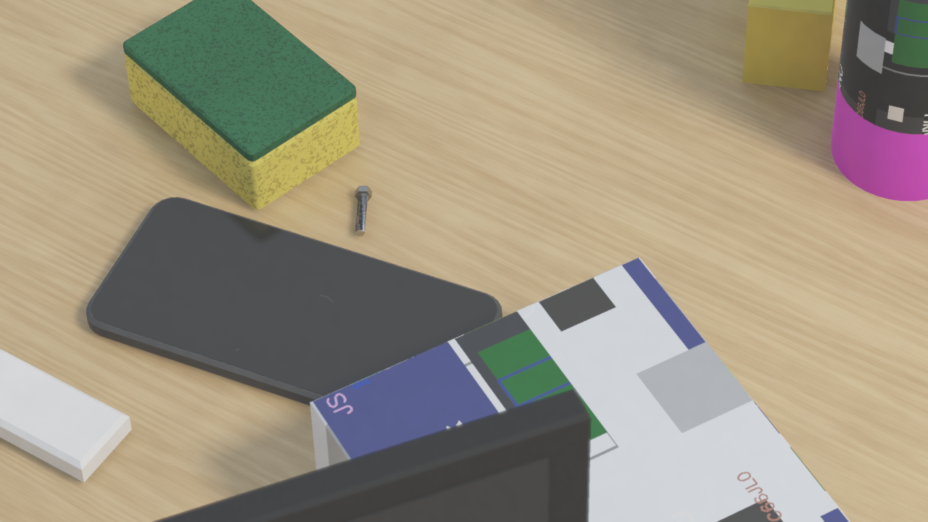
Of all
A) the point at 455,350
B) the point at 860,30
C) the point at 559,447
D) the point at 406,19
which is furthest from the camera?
the point at 406,19

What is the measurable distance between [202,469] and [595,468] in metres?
0.167

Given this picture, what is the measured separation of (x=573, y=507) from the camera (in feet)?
1.925

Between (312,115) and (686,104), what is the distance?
164 millimetres

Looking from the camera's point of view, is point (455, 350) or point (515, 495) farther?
point (455, 350)

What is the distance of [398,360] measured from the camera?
1141mm

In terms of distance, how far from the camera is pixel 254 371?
113.9cm

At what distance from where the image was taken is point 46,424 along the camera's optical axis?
111.9cm

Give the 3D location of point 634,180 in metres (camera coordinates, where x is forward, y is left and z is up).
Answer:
(1.212, -0.070, 0.034)

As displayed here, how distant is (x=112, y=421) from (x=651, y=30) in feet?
1.013

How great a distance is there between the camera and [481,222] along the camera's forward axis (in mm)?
1198

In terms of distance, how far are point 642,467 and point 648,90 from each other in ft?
0.832

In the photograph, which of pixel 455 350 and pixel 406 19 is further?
pixel 406 19

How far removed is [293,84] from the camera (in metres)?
1.202

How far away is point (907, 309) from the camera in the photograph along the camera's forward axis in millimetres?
1164

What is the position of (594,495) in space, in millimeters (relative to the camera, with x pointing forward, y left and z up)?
(1031, -46, -83)

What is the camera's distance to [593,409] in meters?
1.056
